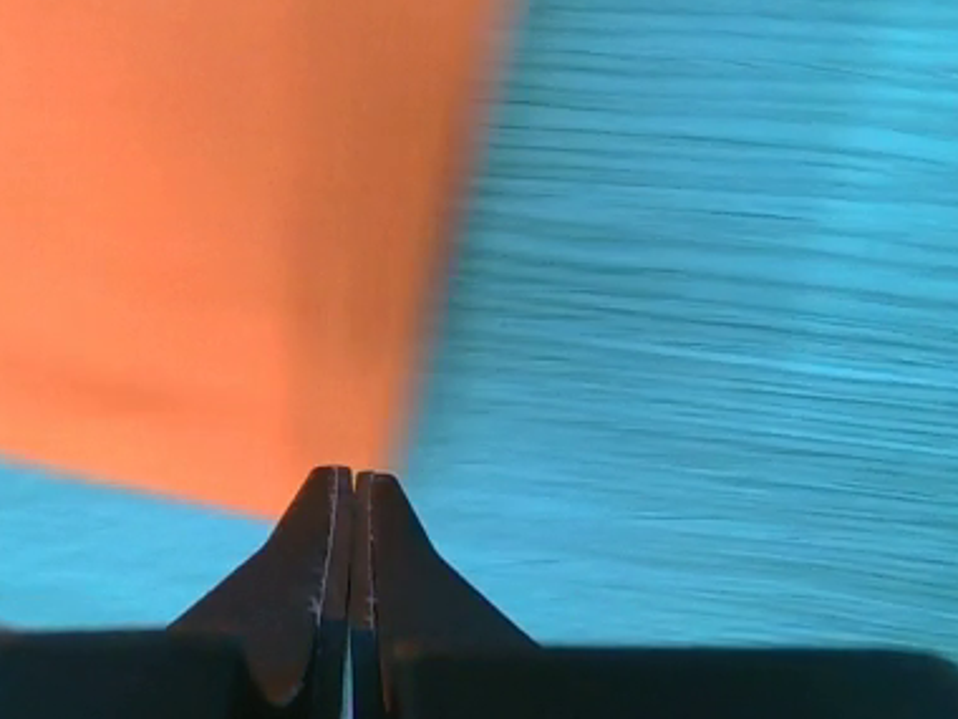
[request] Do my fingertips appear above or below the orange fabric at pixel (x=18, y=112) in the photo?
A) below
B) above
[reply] A
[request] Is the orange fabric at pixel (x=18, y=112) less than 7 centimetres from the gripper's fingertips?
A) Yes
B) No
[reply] B
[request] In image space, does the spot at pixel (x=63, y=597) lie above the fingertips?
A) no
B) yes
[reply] A
